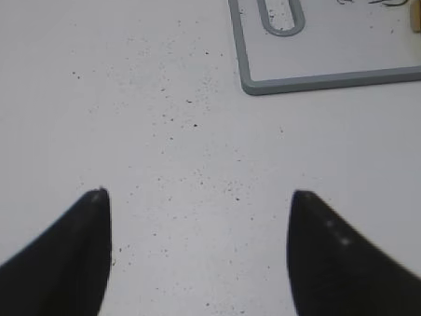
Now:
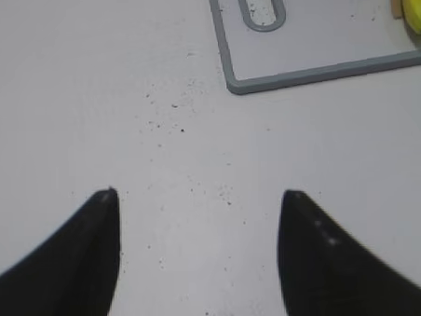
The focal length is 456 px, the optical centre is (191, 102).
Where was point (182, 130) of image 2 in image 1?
[194, 126]
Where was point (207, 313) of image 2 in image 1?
[207, 304]
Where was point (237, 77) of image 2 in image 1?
[253, 78]
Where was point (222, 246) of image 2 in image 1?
[228, 241]
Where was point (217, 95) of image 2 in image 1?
[232, 94]
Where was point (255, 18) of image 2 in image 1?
[274, 23]
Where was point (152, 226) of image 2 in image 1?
[159, 216]
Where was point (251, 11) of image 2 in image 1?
[271, 16]
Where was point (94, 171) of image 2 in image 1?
[104, 159]
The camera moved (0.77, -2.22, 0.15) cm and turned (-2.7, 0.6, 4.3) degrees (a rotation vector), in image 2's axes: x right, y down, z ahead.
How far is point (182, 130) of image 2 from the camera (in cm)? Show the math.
Same point in image 1: (194, 126)
Lens distortion: small
With the camera's turn undone = (194, 126) rotated by (2.7, -0.6, -4.3) degrees = (190, 104)
Shift in y = 104 - 130 = -26 px
Pixels from centre = 104 - 102 = 2 px
Depth = (focal length · move down - pixels from centre · move ahead) / shift = (456 · (-2.22) - 2 · 0.15) / (-26) = (-1012.32 - 0.3) / (-26) = -1012.62 / (-26) = 38.9 cm
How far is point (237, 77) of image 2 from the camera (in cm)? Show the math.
Same point in image 1: (253, 78)
Lens distortion: small
With the camera's turn undone = (253, 78) rotated by (2.7, -0.6, -4.3) degrees = (246, 52)
Shift in y = 52 - 77 = -25 px
Pixels from centre = 52 - 102 = -50 px
Depth = (focal length · move down - pixels from centre · move ahead) / shift = (456 · (-2.22) - (-50) · 0.15) / (-25) = (-1012.32 - (-7.5)) / (-25) = -1004.82 / (-25) = 40.2 cm
